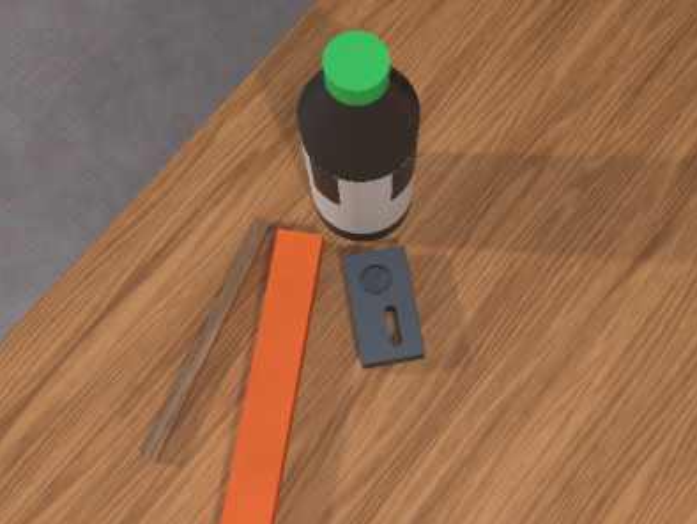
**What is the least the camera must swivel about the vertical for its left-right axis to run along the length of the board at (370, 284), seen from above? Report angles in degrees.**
roughly 81 deg

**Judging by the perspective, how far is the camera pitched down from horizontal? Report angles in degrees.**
roughly 72 deg

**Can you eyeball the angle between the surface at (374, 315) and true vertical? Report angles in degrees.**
roughly 90 deg

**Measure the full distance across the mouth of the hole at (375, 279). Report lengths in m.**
roughly 0.019 meters

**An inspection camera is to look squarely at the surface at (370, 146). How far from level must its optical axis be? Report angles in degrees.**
roughly 31 deg

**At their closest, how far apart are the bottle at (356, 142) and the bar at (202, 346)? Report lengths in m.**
roughly 0.030 meters

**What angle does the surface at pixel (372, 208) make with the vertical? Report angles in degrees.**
roughly 0 deg

